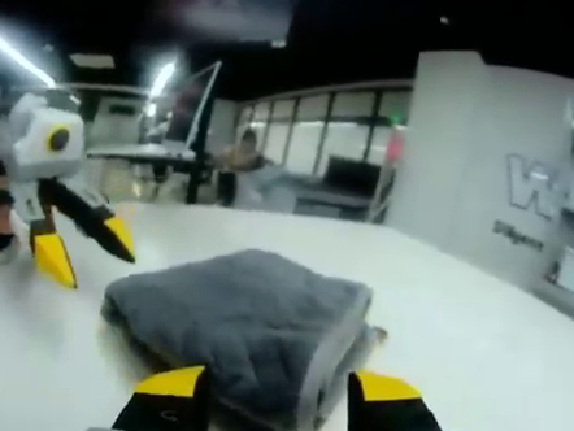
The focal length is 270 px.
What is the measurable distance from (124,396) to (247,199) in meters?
2.574

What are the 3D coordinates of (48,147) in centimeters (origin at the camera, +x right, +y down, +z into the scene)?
(-21.1, -7.0, 17.4)

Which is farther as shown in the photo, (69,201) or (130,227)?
(130,227)

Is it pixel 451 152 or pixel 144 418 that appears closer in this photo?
pixel 144 418

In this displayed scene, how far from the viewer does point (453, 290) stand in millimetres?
483

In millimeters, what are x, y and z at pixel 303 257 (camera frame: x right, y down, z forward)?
(28, 73, 474)

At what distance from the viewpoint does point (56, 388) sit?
10.0cm

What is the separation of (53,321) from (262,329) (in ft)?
0.602

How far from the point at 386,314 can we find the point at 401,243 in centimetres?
58.5

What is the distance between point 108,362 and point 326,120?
4.807 m

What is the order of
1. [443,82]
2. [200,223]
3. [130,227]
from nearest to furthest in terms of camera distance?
[130,227] → [200,223] → [443,82]

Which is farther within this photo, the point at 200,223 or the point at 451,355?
the point at 200,223

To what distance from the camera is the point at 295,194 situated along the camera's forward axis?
88.60 inches

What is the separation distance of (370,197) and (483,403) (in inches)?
112.30

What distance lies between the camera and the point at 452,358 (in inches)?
9.38

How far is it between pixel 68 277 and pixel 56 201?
0.399ft

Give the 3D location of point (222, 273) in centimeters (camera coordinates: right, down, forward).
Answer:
(-5.3, 4.8, 22.2)

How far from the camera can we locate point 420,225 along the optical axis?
2520 mm

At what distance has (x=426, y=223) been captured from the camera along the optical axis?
97.37 inches

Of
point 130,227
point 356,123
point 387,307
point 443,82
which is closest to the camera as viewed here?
point 387,307

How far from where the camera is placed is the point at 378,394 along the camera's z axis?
0.254 ft

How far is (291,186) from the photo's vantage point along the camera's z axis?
92.53 inches

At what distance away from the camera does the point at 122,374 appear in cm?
13.8
